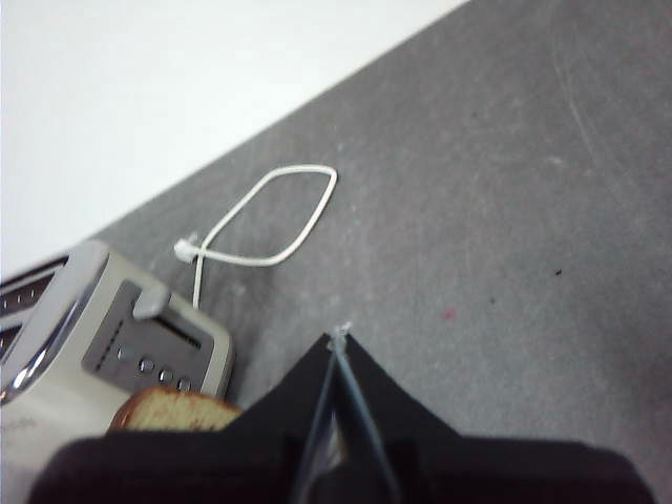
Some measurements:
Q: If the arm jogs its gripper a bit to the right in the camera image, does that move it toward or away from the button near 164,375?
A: Away from
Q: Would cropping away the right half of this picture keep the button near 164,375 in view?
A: Yes
